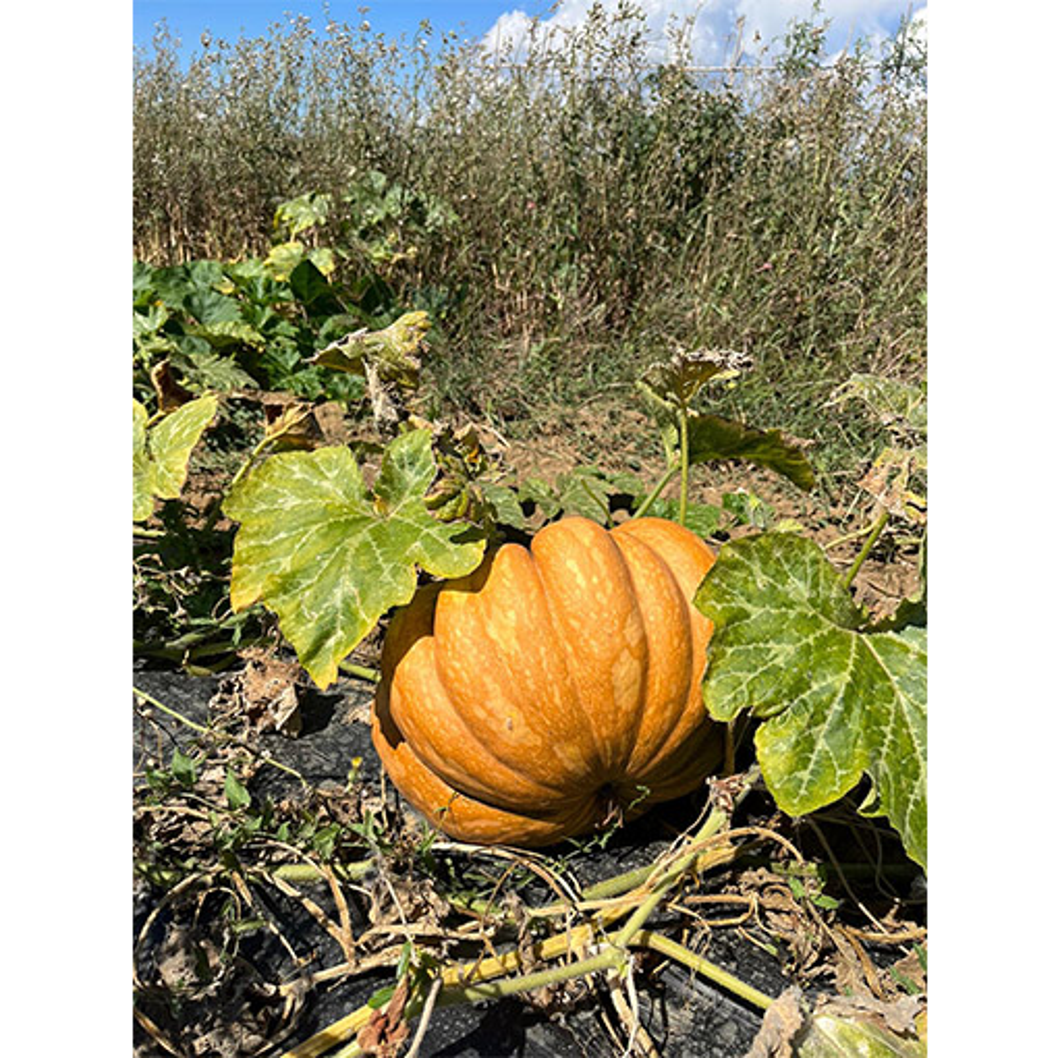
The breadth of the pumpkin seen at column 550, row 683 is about 0.37 meters.
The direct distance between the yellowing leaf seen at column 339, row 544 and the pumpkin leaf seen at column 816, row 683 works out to 0.47 meters.
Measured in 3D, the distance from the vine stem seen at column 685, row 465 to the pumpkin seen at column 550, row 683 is 0.33 meters.
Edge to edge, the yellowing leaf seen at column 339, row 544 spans 0.23 meters.
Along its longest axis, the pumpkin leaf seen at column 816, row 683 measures 0.32 meters.
